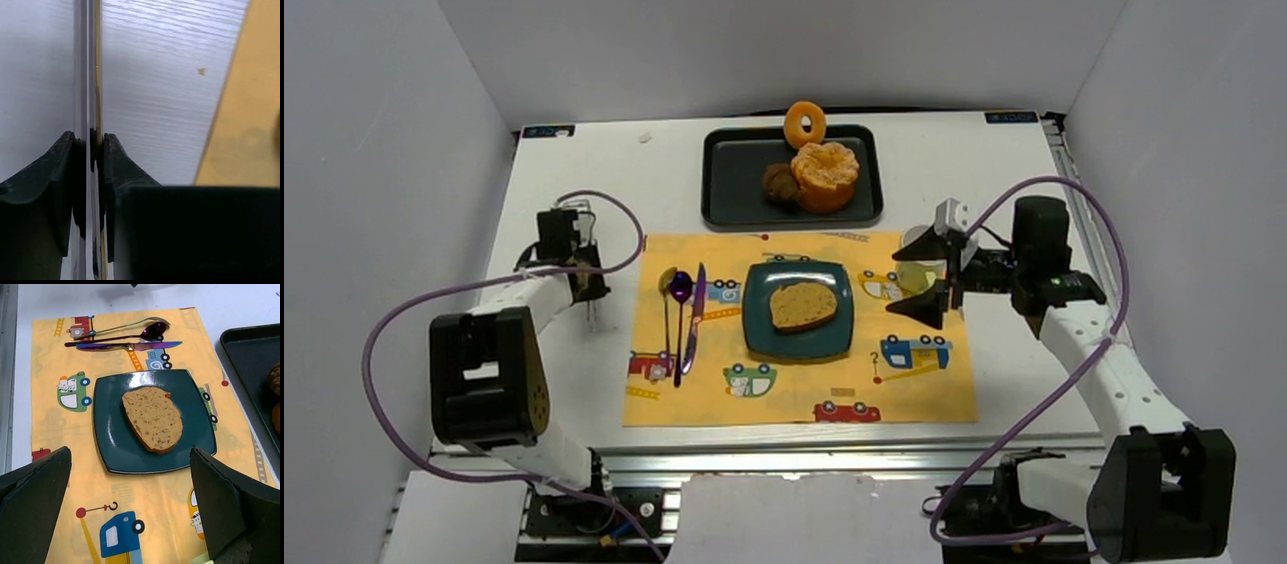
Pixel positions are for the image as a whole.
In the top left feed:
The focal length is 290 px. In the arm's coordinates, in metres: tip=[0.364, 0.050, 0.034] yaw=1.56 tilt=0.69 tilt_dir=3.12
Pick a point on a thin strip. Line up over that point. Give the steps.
Thin strip: pixel (89, 39)
Going straight down, the gripper lands at: (92, 127)
Gap right in the image ~ -0.002 m
Gap up in the image ~ 0.052 m
Image right, in the arm's axes = (cos(yaw), sin(yaw)) = (cos(1.56), sin(1.56)) = (0.011, 1.000)
Image up, in the arm's axes = (-sin(yaw), cos(yaw)) = (-1.000, 0.011)
Move = gap right * image right + gap up * image up = -0.002 * (0.011, 1.000) + 0.052 * (-1.000, 0.011) = (-0.052, -0.001) m
Target = tip + move = (0.364, 0.050) + (-0.052, -0.001) = (0.312, 0.049) m
Distance to move = sqrt((-0.052)**2 + (-0.001)**2) = 0.052 m
Already lined up (within 0.02 m)? 0.052 >= 0.02, so no
